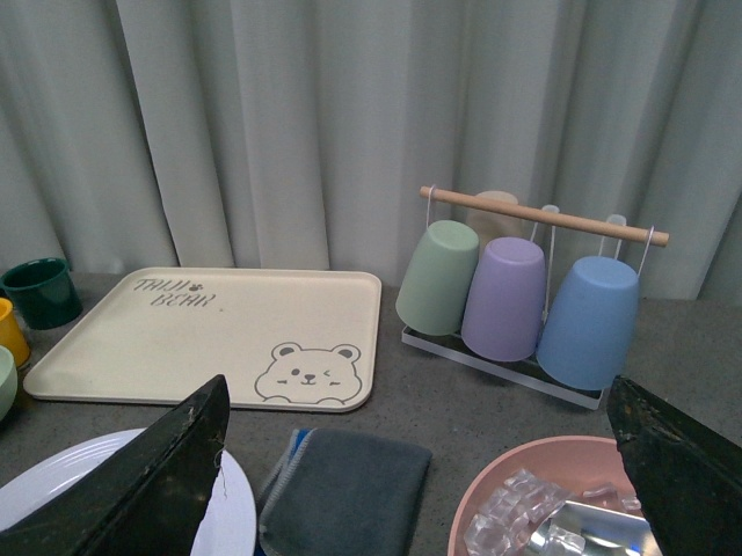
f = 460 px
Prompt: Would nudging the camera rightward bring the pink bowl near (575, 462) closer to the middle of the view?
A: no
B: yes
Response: B

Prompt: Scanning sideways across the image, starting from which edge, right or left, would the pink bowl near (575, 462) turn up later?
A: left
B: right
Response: A

